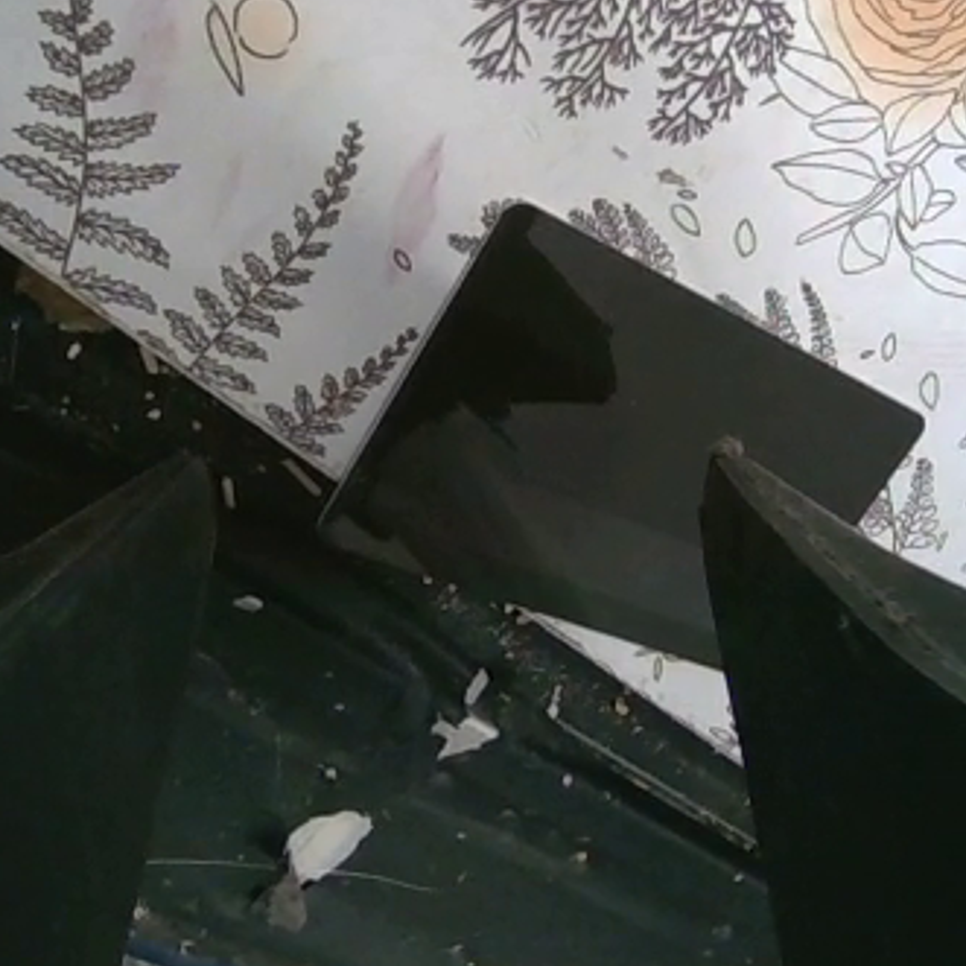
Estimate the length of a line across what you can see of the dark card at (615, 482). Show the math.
True span ≈ 5.3 cm
Edges: (545, 611), (713, 307)
Span in pixels = √((713 − 545)² + (611 − 307)²) = 347 px
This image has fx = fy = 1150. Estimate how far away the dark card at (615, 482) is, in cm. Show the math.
Distance from the camera = focal length × true span / span in pixels = 1150 × 5.3 / 347 = 17.6 cm
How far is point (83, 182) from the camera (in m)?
0.13
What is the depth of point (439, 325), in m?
0.15
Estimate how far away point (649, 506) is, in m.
0.17
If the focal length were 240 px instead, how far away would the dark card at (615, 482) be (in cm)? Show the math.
Distance from the camera = focal length × true span / span in pixels = 240 × 5.3 / 347 = 3.7 cm
